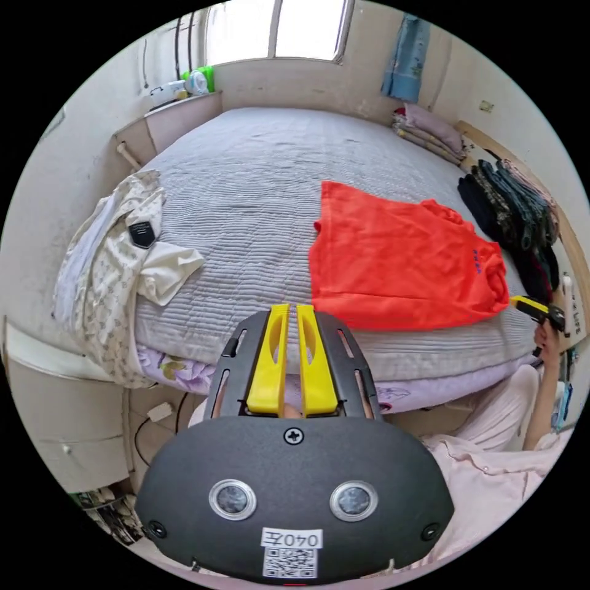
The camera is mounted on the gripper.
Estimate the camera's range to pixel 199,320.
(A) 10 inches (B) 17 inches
A
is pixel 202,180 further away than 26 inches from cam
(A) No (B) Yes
A
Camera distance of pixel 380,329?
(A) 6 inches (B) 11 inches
B
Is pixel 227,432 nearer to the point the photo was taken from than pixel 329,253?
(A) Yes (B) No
A
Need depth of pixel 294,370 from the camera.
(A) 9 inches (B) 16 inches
A
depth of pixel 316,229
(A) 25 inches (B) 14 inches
B
